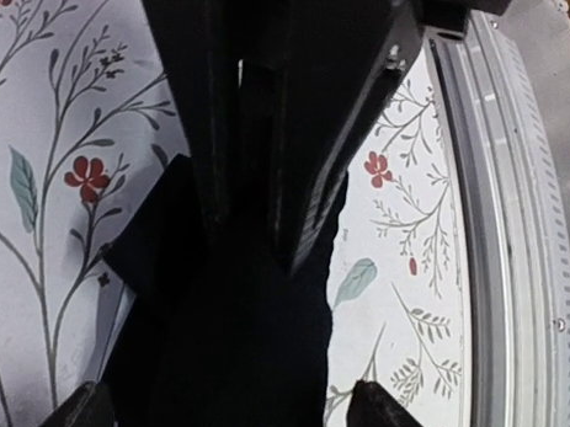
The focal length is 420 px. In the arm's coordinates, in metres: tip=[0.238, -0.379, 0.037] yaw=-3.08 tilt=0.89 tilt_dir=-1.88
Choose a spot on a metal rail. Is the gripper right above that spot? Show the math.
Metal rail: pixel (502, 211)
Spot straight below the gripper: (230, 403)
Gap right in the image ≈ 0.209 m
Gap up in the image ≈ 0.086 m
Image right, in the arm's axes = (cos(yaw), sin(yaw)) = (cos(-3.08), sin(-3.08)) = (-0.998, -0.062)
Image up, in the arm's axes = (-sin(yaw), cos(yaw)) = (0.062, -0.998)
Move = gap right × image right + gap up × image up = 0.209 × (-0.998, -0.062) + 0.086 × (0.062, -0.998) = (-0.203, -0.099) m
Goal = tip + move = (0.238, -0.379) + (-0.203, -0.099) = (0.035, -0.478) m
Length of the move = √((-0.203)² + (-0.099)²) = 0.226 m
Lined up (within 0.02 m)? 0.226 ≥ 0.02, so no
